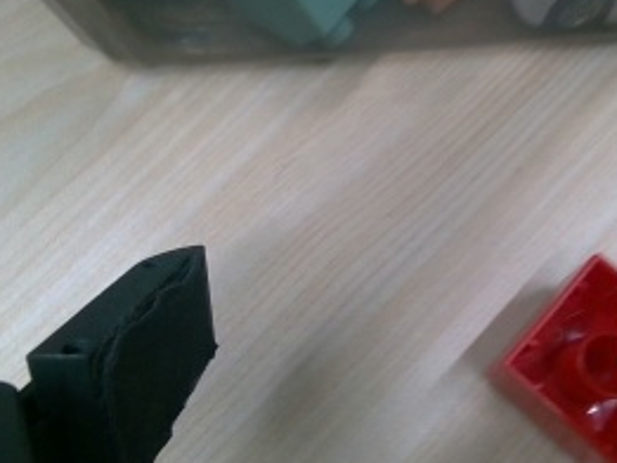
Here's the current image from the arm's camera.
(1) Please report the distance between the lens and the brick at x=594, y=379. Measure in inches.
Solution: About 3.7 in from the camera.
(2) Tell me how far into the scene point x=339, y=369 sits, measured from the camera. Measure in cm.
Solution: Its depth is about 12.0 cm.
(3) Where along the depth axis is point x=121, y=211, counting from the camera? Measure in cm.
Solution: Its depth is about 14.3 cm.
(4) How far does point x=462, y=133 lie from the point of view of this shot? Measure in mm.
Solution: 138 mm from the camera.
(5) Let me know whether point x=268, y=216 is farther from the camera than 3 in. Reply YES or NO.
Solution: YES.
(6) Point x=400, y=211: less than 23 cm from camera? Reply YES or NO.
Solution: YES.
